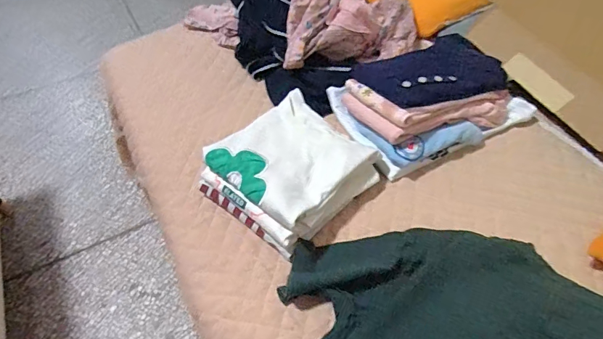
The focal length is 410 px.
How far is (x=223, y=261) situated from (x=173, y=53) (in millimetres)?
555

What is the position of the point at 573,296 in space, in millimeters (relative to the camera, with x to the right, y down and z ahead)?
(370, 172, 564)

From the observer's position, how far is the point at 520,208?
66.3 centimetres

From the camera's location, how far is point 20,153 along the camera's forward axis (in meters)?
1.364

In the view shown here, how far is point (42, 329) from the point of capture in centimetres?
95.1

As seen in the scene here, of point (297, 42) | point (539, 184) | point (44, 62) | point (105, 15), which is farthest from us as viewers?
point (105, 15)

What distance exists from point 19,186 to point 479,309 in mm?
1308

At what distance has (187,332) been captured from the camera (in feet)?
3.181

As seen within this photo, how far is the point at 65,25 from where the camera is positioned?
2.043 m

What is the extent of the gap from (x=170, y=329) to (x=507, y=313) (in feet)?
2.427

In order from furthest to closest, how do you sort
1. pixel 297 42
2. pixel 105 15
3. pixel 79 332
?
1. pixel 105 15
2. pixel 79 332
3. pixel 297 42

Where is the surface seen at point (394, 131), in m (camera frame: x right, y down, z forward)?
(0.152, -0.064, 0.672)

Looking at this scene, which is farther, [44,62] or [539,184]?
[44,62]

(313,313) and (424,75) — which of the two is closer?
(313,313)

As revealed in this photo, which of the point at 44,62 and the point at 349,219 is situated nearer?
the point at 349,219

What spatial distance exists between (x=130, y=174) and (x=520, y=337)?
1.126 metres

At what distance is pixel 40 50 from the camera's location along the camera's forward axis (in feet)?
6.007

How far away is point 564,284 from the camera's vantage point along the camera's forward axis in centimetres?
57.7

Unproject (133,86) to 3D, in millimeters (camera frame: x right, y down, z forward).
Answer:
(-371, -185, 897)

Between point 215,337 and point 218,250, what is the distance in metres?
0.127

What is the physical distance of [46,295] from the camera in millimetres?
1010

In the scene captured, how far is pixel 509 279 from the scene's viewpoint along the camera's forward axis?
58.6 cm

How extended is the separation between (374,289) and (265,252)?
16.9 centimetres
